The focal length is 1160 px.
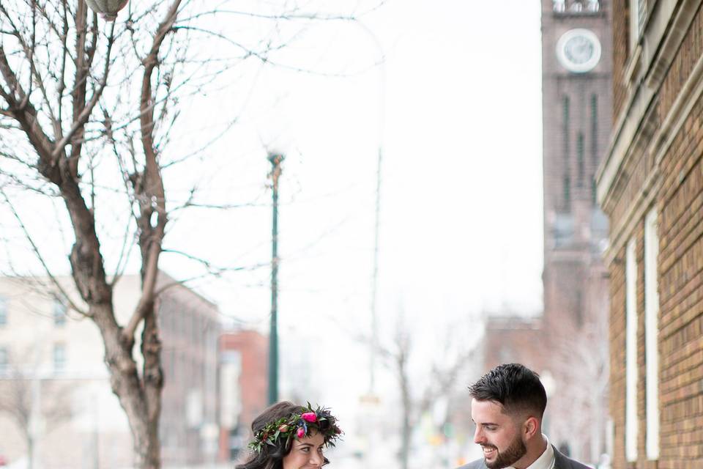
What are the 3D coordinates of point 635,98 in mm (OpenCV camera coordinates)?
(2534, -1213, 10352)

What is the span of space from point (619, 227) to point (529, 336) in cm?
4312

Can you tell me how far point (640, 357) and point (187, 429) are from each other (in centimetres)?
6495

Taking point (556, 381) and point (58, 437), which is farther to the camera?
point (58, 437)

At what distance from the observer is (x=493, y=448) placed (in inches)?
215

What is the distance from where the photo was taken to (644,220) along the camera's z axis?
35.0 ft

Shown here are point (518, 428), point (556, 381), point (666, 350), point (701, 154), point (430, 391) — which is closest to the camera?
point (518, 428)

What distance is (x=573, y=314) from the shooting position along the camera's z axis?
189 feet

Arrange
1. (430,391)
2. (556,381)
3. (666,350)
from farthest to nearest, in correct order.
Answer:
(430,391) > (556,381) > (666,350)

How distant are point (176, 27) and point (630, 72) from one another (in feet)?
15.2

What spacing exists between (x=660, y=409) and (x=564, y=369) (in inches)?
1614

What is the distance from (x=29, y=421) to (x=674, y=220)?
51.4 meters

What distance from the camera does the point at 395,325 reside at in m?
55.0

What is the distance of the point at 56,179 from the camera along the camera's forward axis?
8.41 m

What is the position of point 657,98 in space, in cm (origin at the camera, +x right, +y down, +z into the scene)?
(242, -107, 917)

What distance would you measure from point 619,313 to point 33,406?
44.0 metres

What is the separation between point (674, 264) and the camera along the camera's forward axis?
830 cm

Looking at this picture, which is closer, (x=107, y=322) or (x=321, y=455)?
(x=321, y=455)

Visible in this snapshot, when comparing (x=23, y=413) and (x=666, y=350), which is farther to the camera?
(x=23, y=413)

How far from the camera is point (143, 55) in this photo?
8.51m

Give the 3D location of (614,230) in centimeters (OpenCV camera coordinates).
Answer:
(298, -5, 1314)

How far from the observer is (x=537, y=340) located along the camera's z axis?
5338 cm

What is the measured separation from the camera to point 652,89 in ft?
30.1
